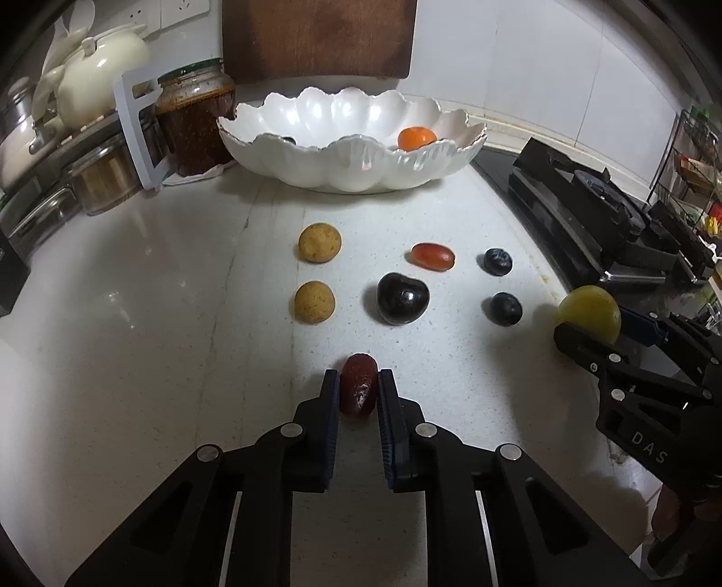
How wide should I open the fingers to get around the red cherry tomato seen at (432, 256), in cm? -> 1.9
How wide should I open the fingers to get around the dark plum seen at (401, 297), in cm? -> 2.8
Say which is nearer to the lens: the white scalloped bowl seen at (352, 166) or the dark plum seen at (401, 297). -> dark plum
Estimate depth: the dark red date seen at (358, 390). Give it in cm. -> 11.5
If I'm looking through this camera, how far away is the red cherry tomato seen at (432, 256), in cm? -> 17.6
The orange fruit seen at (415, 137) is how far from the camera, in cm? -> 25.5
